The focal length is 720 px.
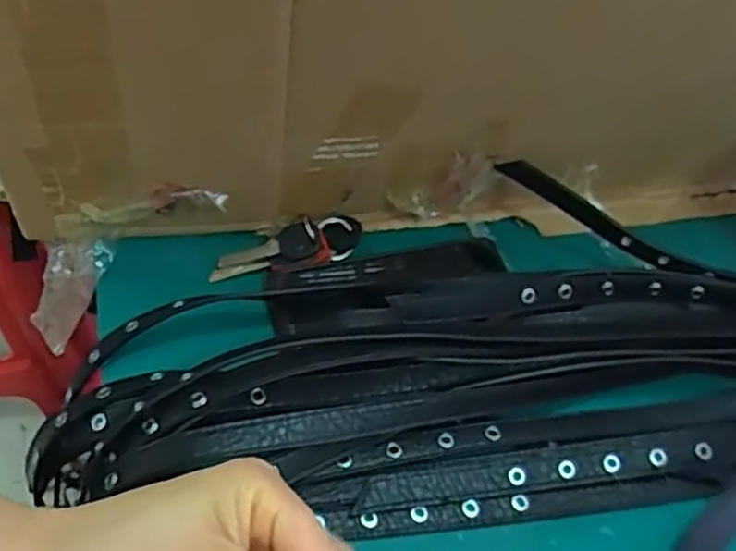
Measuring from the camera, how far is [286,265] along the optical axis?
48.4cm

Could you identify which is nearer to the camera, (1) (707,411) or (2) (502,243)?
(1) (707,411)

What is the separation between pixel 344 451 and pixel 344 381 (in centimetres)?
4.6

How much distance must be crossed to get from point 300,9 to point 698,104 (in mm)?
283

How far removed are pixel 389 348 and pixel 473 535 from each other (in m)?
0.114

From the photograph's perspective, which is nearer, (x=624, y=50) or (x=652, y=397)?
(x=624, y=50)

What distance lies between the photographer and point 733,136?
52.7 cm

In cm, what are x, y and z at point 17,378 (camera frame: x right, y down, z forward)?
(-49.0, 14.4, 99.8)

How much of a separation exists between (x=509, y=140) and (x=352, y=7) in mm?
158

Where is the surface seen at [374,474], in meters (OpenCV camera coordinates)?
(0.004, 0.114, 0.408)

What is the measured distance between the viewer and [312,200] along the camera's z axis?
48.9 cm

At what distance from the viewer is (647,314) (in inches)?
18.52

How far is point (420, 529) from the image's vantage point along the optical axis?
1.311ft

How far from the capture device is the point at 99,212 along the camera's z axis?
17.83 inches

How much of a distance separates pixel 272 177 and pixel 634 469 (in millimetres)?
285

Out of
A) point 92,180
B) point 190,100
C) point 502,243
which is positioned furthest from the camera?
point 502,243

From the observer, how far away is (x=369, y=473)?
40.8 cm

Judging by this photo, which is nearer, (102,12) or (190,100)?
(102,12)

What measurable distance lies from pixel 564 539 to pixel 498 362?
0.106 meters

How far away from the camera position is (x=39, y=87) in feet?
1.215

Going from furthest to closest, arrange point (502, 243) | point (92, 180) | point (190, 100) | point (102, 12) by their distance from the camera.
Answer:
point (502, 243), point (92, 180), point (190, 100), point (102, 12)

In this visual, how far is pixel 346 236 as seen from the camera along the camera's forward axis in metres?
0.503

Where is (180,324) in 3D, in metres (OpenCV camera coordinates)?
(-0.119, 0.031, 0.455)
